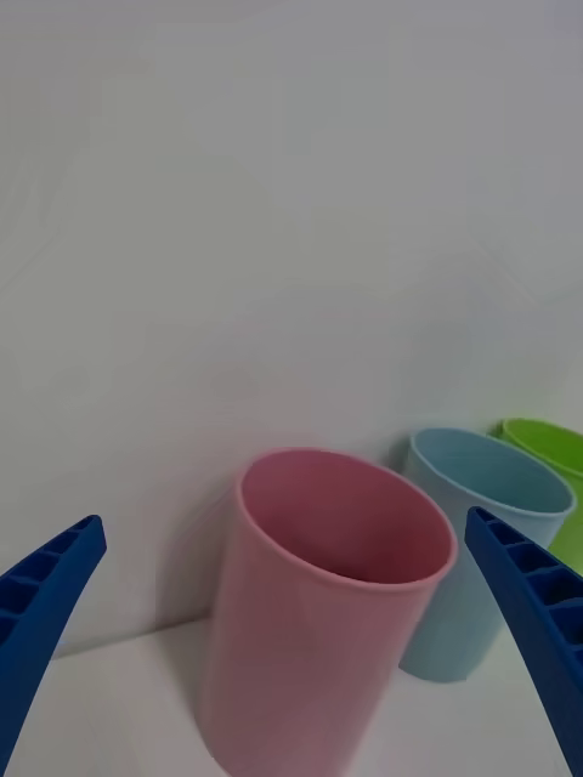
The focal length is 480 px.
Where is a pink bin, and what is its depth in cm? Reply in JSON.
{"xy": [321, 584], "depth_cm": 28.4}
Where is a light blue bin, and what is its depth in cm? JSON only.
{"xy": [462, 619], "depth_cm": 46.0}
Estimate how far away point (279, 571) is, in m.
0.29
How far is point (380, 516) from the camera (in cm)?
42.1
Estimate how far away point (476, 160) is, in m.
0.43
